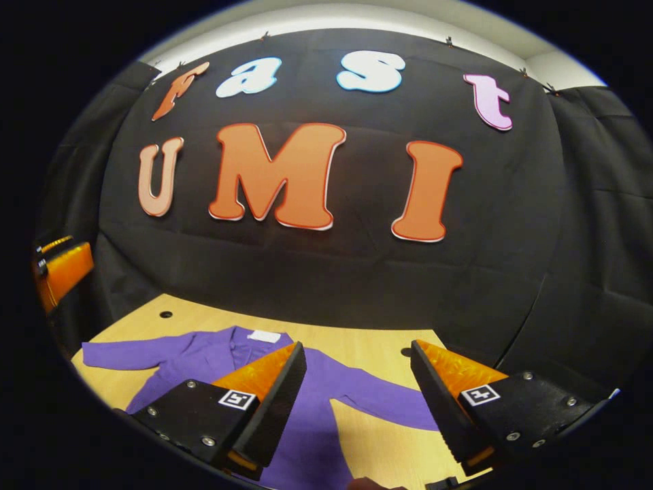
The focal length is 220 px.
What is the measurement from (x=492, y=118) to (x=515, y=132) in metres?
0.107

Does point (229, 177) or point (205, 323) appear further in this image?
point (205, 323)

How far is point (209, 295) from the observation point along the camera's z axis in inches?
27.27

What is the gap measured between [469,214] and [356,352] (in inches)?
22.12

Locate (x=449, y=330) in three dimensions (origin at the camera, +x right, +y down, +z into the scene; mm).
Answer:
(457, 367, 671)

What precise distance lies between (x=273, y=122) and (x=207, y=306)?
2.407 ft

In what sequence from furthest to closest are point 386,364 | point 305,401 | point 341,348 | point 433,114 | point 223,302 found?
point 223,302
point 341,348
point 386,364
point 433,114
point 305,401

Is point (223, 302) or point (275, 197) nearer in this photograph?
point (275, 197)

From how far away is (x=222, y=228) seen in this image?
582mm

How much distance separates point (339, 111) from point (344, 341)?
0.742m

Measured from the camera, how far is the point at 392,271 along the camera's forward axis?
600mm

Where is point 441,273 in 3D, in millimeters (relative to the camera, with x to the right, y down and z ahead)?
(344, 99, 591)

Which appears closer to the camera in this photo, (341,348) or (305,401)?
(305,401)

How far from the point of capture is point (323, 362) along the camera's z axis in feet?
1.653

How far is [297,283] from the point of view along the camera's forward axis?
0.639m

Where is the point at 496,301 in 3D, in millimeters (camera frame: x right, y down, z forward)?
(607, 229, 588)

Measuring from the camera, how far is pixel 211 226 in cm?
58.3

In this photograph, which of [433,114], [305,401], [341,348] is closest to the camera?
[305,401]

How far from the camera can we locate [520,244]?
517 mm

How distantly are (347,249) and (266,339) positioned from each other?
385 millimetres

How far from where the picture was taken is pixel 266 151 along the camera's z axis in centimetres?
49.1

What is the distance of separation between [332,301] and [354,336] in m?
0.157

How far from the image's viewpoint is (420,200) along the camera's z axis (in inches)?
20.24
